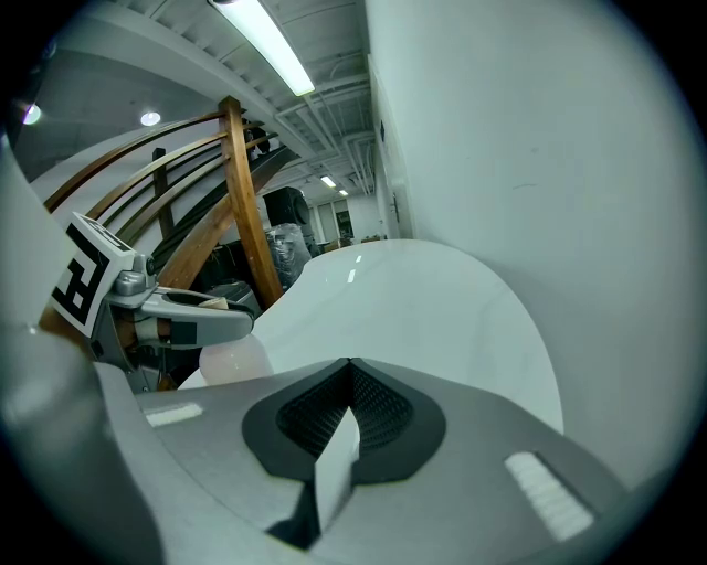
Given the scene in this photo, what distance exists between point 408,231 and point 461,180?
3.063ft

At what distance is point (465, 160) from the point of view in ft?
1.01

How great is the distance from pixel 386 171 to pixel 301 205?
1386 mm

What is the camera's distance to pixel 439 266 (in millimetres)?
385

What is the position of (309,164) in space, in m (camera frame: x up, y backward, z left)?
(2.127, -2.615, 0.803)

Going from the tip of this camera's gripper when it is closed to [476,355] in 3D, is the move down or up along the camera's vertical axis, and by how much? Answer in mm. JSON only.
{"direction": "down", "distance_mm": 21}

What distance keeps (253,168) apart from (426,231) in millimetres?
1845

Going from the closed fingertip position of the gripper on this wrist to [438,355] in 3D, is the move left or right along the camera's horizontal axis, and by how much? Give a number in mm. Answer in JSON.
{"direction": "right", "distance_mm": 95}

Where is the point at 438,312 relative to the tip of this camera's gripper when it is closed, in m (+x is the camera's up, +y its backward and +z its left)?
(0.010, -0.118, -0.127)

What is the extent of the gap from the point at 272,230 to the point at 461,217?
160.9 cm

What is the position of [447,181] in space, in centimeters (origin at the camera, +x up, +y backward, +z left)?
(31.1, -43.1, -28.7)

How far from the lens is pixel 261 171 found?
1.40m

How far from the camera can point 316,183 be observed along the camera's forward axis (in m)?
2.96

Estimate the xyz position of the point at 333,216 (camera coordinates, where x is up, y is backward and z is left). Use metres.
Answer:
(1.477, -3.599, 0.478)

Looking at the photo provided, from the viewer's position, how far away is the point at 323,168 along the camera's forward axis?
2.79 m

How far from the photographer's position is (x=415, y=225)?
94.8 cm

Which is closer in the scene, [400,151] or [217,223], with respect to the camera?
[400,151]

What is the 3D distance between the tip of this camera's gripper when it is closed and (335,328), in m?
0.15

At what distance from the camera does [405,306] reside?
0.26 meters

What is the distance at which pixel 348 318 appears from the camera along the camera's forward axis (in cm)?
27.3

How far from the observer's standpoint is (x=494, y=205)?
0.858ft

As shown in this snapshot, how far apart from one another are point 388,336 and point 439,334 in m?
0.06

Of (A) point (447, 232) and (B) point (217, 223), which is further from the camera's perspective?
(B) point (217, 223)

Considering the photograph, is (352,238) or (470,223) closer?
(470,223)

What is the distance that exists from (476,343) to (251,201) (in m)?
1.49

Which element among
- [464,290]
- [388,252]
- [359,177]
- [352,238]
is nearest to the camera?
[464,290]

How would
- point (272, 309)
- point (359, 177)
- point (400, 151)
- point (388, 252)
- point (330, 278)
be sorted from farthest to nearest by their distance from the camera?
point (359, 177)
point (400, 151)
point (388, 252)
point (330, 278)
point (272, 309)
